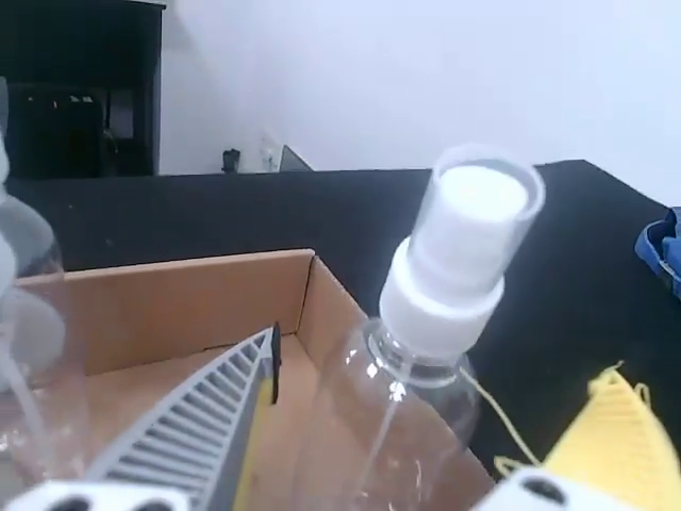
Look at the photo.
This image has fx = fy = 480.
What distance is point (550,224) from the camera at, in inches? 18.3 in
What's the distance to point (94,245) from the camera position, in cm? 29.3 cm
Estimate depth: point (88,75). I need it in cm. 132.0 cm
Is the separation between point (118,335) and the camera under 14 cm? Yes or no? No
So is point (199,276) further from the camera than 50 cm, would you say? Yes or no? No
